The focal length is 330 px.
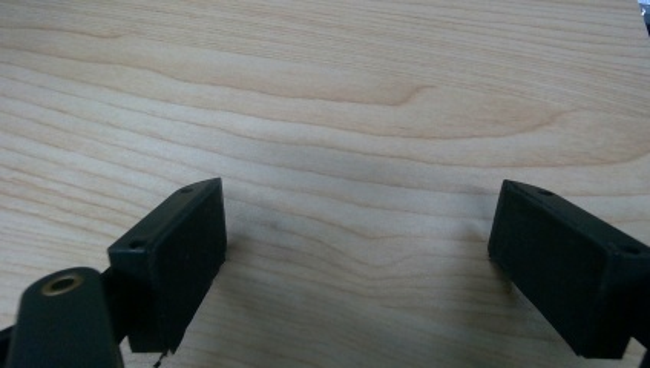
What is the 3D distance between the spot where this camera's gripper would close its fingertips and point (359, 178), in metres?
0.011

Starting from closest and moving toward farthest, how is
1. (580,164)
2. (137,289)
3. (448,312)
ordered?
(137,289) → (448,312) → (580,164)

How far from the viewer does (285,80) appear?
133 mm

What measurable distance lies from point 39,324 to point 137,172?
73 mm

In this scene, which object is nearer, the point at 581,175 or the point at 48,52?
the point at 581,175

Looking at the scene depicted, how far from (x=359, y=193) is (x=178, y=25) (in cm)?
11.5

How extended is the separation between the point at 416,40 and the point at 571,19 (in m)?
0.073

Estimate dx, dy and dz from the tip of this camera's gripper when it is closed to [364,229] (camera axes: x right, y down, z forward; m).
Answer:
(0.004, 0.006, -0.008)

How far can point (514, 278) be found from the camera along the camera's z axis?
85 mm

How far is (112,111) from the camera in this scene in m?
0.127

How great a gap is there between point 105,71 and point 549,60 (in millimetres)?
185

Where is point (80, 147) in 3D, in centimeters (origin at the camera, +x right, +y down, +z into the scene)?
(-8.8, -1.3, 11.9)

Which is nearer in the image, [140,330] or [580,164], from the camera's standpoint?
[140,330]

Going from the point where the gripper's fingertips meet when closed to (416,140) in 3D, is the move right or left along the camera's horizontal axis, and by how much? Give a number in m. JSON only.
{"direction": "right", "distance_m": 0.024}

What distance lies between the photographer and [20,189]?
0.112 metres

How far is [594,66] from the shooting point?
0.136 metres

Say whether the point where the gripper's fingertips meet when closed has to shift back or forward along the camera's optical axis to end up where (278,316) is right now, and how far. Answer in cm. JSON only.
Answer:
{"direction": "back", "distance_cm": 2.0}

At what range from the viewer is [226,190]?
0.363 ft

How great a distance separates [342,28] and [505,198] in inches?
4.09

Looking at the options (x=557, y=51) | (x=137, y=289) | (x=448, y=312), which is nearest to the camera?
(x=137, y=289)

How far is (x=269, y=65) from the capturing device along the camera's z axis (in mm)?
137

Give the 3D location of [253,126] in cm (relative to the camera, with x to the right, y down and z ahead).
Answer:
(-2.6, -2.2, 12.3)

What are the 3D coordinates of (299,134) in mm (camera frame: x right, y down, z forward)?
(-9, -18, 121)

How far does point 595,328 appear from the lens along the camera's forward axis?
0.062 meters

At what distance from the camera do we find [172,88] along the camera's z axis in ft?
0.433

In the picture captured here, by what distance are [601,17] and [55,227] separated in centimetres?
23.4
